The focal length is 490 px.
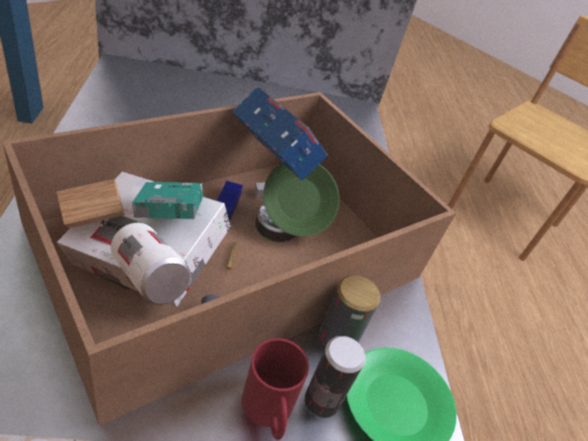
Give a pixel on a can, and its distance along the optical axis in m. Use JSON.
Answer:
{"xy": [150, 264], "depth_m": 0.602}

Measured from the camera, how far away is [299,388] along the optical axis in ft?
2.045

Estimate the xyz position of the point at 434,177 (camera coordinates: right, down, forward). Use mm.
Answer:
(697, -213, 2456)

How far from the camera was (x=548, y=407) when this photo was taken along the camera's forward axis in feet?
5.290

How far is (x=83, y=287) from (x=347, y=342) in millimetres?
426

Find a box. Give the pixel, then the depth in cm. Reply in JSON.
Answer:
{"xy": [168, 200], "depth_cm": 72.0}

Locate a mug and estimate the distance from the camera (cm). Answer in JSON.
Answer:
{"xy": [277, 372], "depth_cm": 71.4}

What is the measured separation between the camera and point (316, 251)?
0.936 meters

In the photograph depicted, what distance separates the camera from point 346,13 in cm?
125.2

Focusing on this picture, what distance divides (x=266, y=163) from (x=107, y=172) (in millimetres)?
348

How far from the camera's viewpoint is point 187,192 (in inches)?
29.44

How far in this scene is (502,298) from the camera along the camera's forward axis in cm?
193.7

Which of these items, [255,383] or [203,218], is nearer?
[255,383]

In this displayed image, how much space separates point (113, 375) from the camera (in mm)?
572

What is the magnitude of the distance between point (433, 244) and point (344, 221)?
0.207 meters

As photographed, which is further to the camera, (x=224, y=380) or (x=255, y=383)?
(x=224, y=380)

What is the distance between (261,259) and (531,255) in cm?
168.4

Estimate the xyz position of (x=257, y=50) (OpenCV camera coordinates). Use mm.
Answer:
(-97, -454, 1316)

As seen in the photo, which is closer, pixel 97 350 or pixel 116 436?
pixel 97 350

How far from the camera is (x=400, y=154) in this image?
2.547 m

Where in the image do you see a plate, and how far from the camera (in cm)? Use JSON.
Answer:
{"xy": [300, 200], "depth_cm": 93.6}
